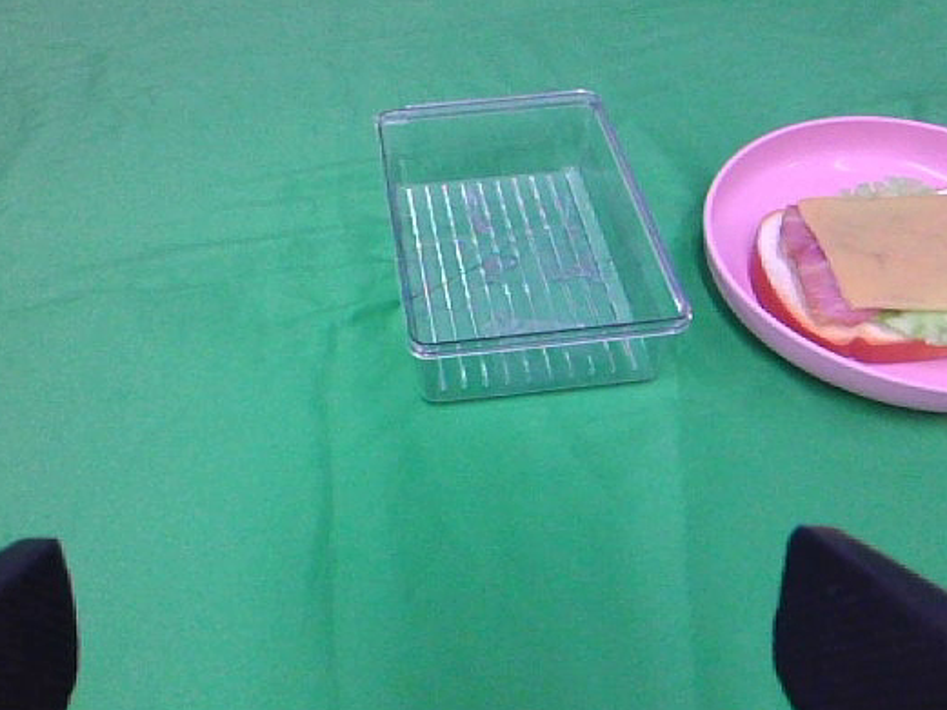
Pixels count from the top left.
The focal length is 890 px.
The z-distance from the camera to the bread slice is 44 cm.
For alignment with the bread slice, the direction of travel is right.
